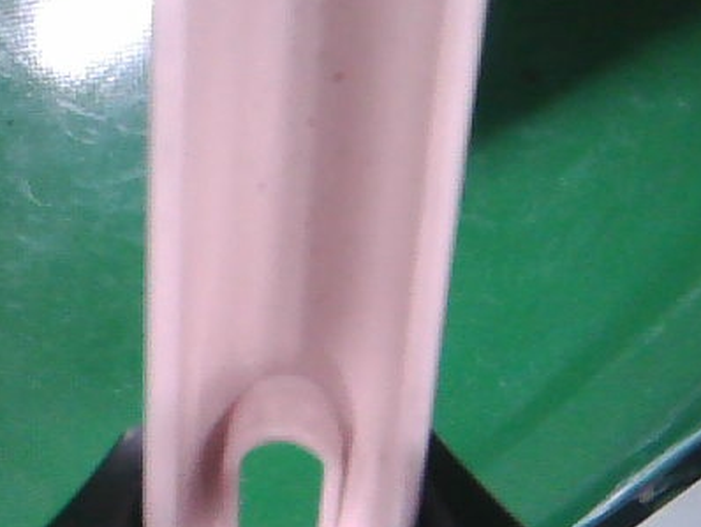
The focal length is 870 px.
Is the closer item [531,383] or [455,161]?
[455,161]

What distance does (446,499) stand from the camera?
3.74 inches

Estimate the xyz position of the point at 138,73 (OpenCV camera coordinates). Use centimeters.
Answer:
(-4.1, -3.7, 16.7)

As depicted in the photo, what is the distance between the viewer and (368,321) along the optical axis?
108 mm

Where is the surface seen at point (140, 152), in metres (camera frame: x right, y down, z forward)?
(-0.043, -0.023, 0.176)

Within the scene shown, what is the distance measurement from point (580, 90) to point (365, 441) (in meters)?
0.092

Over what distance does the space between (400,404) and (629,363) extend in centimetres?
12.4

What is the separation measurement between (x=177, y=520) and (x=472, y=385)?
0.126 m

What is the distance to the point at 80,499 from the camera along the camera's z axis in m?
0.094

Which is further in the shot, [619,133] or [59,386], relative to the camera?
[59,386]

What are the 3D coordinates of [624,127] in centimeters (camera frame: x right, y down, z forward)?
(5.2, -2.6, 17.4)

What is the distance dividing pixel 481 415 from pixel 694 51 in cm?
9.9

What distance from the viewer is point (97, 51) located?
16.4cm

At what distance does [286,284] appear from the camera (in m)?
0.109

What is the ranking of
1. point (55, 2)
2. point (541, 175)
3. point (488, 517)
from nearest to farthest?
point (488, 517) < point (55, 2) < point (541, 175)

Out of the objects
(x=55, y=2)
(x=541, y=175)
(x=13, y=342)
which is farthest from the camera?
(x=13, y=342)

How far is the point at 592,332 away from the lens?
20.5 cm

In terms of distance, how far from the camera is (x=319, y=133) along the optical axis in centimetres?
10.7

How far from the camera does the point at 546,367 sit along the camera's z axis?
211 millimetres

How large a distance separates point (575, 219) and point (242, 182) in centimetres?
10.1

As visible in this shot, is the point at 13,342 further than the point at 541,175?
Yes

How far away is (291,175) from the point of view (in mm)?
108
